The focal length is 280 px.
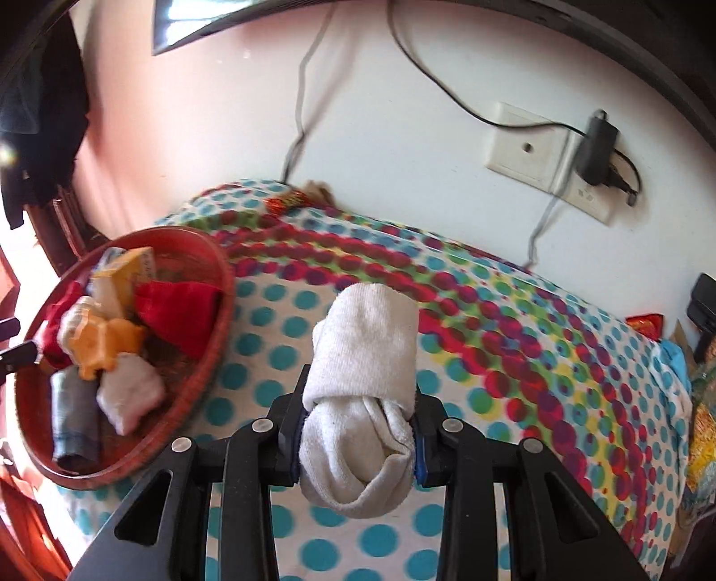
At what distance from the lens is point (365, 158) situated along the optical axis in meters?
0.329

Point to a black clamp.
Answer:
(705, 309)

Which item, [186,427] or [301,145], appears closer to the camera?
[186,427]

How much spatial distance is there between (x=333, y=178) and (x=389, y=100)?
0.144m

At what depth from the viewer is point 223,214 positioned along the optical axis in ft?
1.091

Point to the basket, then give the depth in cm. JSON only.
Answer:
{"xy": [210, 358], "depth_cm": 16.8}

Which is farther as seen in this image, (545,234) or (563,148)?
(545,234)

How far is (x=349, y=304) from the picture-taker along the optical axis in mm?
101

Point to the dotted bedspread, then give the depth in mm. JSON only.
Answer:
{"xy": [515, 358], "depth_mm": 228}

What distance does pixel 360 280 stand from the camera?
0.288 m

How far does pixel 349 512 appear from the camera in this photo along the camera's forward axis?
6.5 cm

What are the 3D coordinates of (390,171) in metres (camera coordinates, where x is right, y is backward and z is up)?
(0.045, -0.328, 0.172)

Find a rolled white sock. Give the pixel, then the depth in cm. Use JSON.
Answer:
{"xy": [363, 371], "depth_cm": 8.5}

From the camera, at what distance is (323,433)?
7.5 centimetres

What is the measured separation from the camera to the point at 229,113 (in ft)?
1.161

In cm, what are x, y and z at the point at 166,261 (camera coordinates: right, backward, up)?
(-24.7, -29.4, 5.5)

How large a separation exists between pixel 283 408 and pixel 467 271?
11.16 inches

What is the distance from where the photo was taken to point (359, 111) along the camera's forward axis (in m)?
0.286

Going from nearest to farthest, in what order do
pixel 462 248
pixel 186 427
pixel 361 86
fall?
pixel 186 427 < pixel 361 86 < pixel 462 248

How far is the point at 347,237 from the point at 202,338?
0.705ft

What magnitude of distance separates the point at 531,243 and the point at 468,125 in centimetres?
16.6
